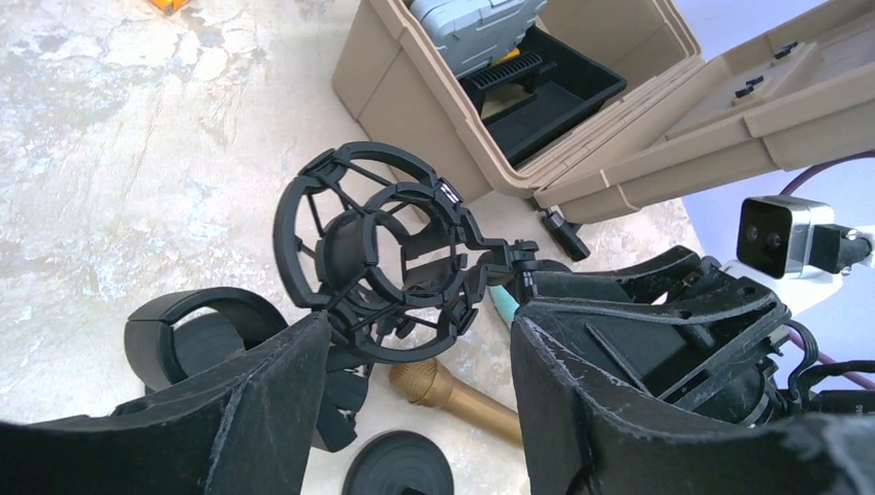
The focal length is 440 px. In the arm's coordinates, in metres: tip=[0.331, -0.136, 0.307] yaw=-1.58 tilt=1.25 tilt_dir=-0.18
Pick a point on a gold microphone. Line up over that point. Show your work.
Gold microphone: at (423, 381)
Going straight down, the gripper lands at: (391, 336)
Offset right in the picture ≈ 0.123 m
Offset up in the picture ≈ 0.005 m, ignoring height (the point only appears below the landing spot because of the viewpoint)
Picture right, in the arm's axes = (cos(yaw), sin(yaw)) = (cos(-1.58), sin(-1.58)) = (-0.009, -1.000)
Picture up, in the arm's axes = (-sin(yaw), cos(yaw)) = (1.000, -0.009)
Move = offset right × picture right + offset up × picture up = 0.123 × (-0.009, -1.000) + 0.005 × (1.000, -0.009) = (0.004, -0.123) m
Goal = tip + move = (0.331, -0.136) + (0.004, -0.123) = (0.335, -0.259) m
Distance to move = √(0.004² + (-0.123)²) = 0.123 m
Lined up before moving (within 0.02 m)? 0.123 ≥ 0.02, so no
